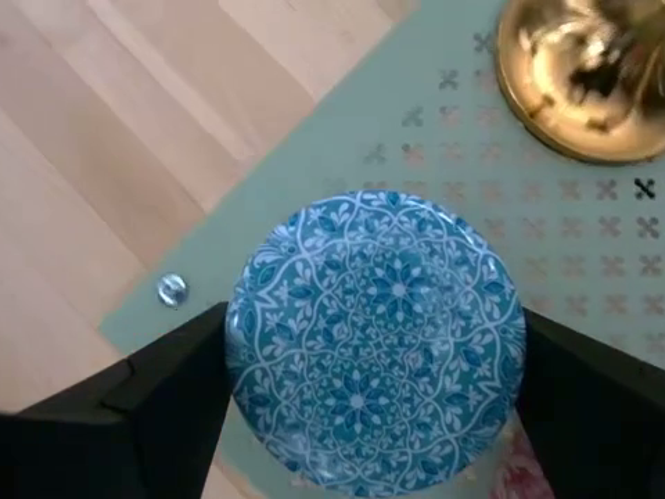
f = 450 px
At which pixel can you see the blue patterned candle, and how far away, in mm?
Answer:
column 373, row 340, 85 mm
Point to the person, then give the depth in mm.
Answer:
I don't see the person anywhere in the frame.
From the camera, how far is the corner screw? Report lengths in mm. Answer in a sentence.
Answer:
In this image, the depth of the corner screw is roughly 121 mm.
